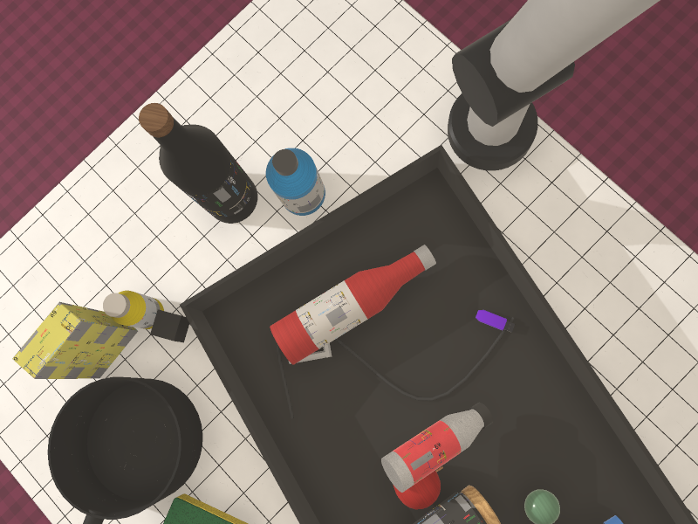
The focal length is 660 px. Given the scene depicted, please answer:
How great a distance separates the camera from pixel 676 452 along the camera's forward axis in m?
0.84

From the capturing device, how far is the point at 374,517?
85.4 centimetres

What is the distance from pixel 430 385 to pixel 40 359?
48.4cm

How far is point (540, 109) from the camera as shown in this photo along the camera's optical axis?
71.12 inches

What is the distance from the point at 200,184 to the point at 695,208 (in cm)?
145.2

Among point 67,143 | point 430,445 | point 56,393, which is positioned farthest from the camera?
point 67,143

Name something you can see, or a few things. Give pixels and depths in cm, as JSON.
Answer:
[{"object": "bottle", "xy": [132, 308], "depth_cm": 83.7}, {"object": "pot", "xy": [123, 446], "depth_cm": 89.7}, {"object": "USB stick", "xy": [495, 320], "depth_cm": 87.2}, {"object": "ball", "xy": [542, 506], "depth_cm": 79.9}]

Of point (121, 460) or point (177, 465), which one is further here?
point (121, 460)

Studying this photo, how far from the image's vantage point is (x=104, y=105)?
192.2 centimetres

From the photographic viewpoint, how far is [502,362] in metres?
0.87

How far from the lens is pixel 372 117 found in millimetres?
952

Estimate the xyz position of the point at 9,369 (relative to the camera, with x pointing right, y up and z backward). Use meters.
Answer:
(-0.484, -0.153, -0.933)

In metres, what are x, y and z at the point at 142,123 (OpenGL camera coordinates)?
(-0.206, 0.138, -0.653)

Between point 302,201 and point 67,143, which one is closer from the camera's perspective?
point 302,201

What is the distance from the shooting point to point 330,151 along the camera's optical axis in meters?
0.95

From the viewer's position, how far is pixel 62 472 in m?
0.83

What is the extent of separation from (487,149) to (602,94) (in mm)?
1082

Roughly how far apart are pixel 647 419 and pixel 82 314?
72.5 cm
